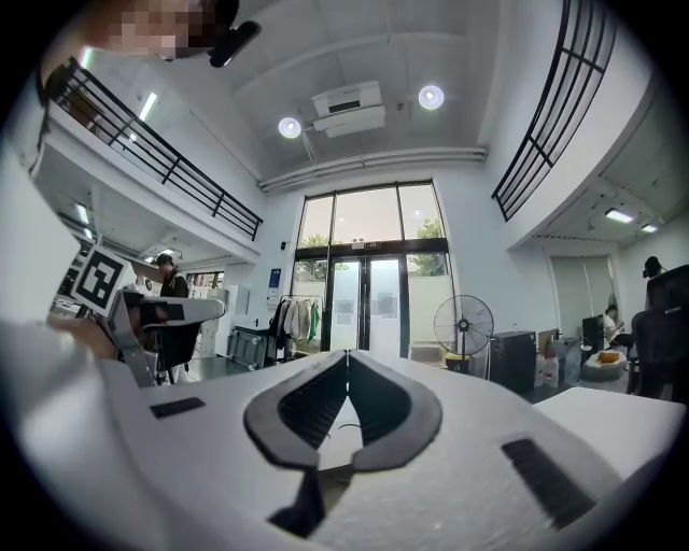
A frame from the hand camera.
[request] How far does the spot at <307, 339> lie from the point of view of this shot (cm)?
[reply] Somewhere near 318.4 centimeters.
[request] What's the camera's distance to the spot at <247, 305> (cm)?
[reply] Depth: 376.4 centimeters.
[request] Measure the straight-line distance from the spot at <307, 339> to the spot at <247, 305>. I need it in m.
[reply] Just about 1.914 meters.
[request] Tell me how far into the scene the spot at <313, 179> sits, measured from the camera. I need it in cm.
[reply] 412.7 centimeters or so.
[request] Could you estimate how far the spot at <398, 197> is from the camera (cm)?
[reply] Estimated at 374.6 centimeters.
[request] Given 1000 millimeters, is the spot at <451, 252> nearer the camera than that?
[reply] No.
